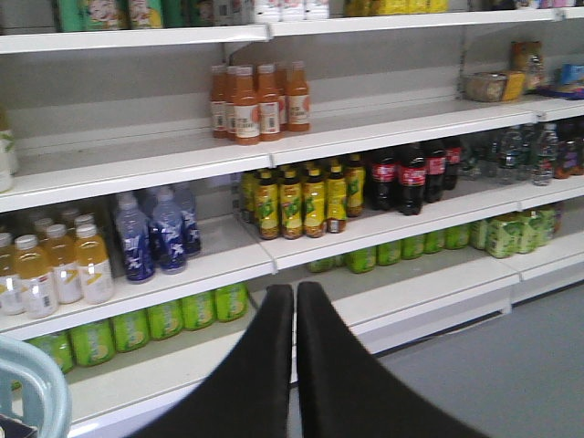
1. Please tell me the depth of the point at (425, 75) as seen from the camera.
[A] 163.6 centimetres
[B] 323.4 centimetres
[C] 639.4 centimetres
[A]
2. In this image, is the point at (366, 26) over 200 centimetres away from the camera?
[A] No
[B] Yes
[A]
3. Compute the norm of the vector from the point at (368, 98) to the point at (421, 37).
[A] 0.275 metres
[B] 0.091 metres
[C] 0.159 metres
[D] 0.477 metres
[A]
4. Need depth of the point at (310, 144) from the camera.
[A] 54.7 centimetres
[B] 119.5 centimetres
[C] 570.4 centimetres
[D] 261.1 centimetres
[B]
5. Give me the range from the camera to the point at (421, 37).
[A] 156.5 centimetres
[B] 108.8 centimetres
[A]
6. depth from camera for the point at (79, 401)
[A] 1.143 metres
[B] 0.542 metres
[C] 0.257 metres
[A]
